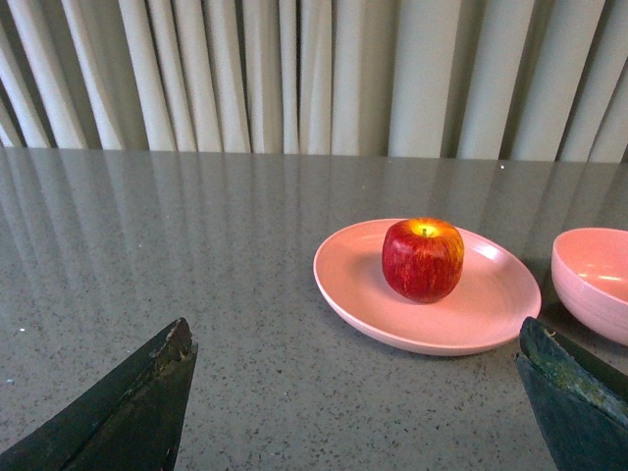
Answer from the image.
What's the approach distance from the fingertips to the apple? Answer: ~18.4 cm.
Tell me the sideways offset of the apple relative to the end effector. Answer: Right by 7.7 cm.
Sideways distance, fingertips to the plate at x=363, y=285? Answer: Right by 3.8 cm.
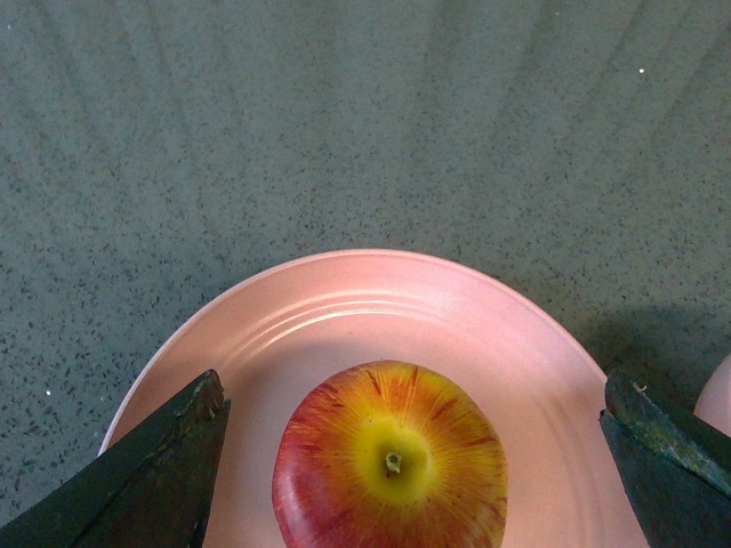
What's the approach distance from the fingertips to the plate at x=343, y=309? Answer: ~10.0 cm.
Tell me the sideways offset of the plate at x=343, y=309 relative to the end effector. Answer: Left by 1.9 cm.
